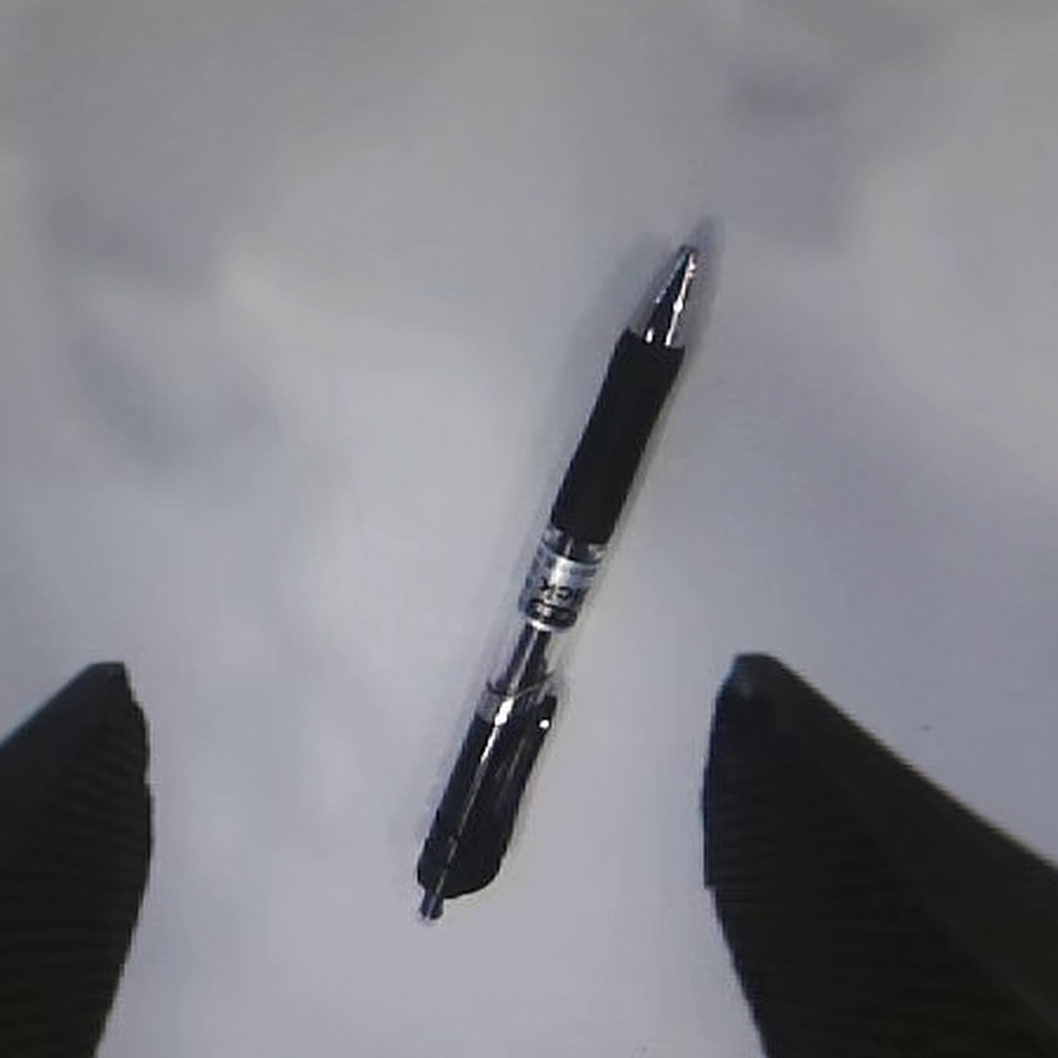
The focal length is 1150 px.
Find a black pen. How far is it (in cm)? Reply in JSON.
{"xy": [514, 707], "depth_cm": 21.8}
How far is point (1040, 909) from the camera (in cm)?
7.4
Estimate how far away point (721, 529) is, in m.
0.207
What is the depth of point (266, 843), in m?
0.258
